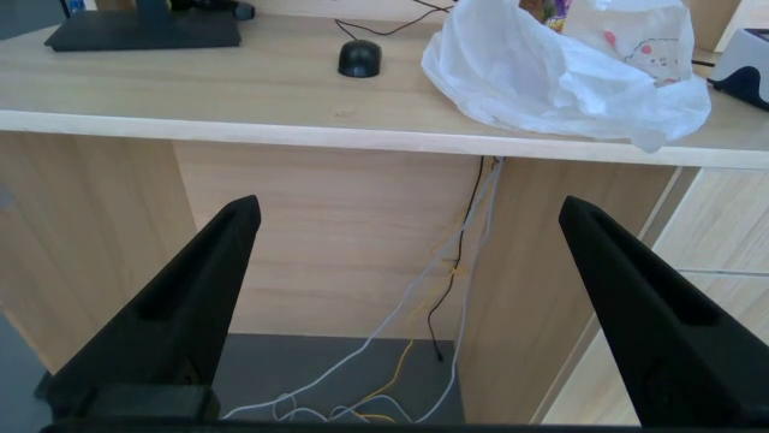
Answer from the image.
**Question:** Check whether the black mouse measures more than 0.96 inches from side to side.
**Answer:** Yes

